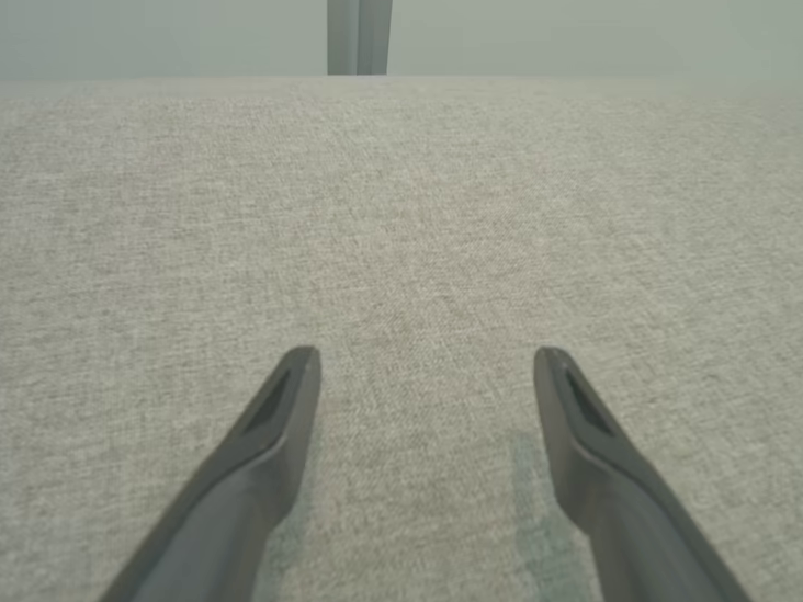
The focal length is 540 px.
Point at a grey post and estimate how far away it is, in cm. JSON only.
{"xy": [360, 13], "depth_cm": 52.2}
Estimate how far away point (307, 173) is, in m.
0.178
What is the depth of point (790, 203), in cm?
20.3
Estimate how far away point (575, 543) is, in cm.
9.9
